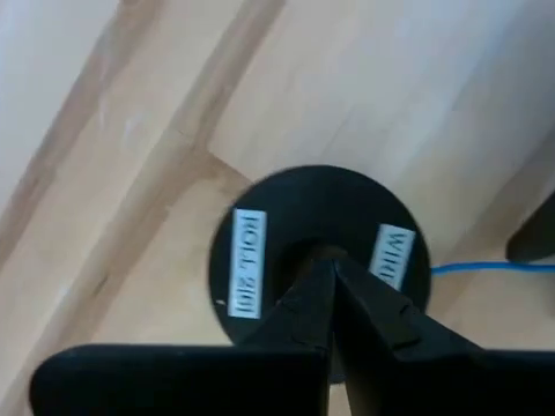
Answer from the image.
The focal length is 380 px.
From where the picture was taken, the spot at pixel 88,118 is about 6 in away.
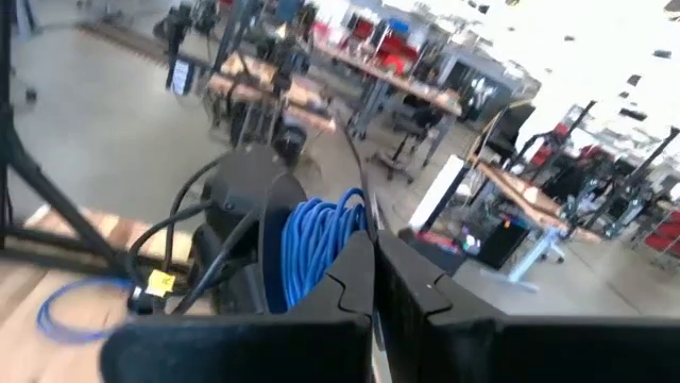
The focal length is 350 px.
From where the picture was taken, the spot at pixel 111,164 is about 95 in away.
